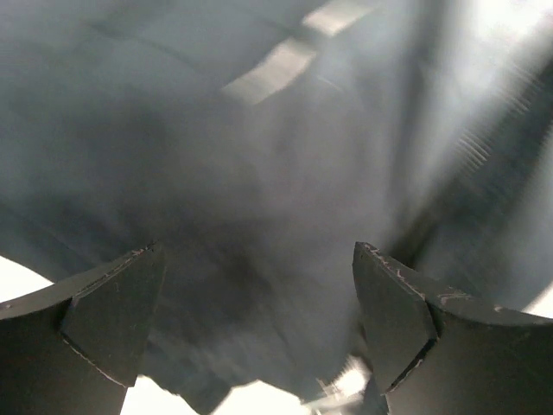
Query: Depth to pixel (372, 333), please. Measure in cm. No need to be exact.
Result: Estimated at 12 cm.
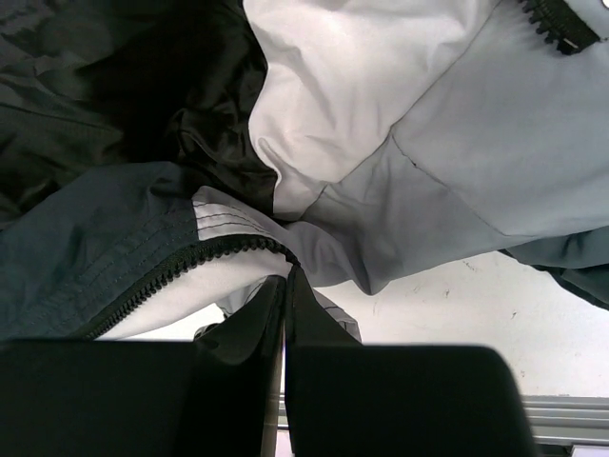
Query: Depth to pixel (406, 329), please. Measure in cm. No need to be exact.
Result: Estimated at 29 cm.
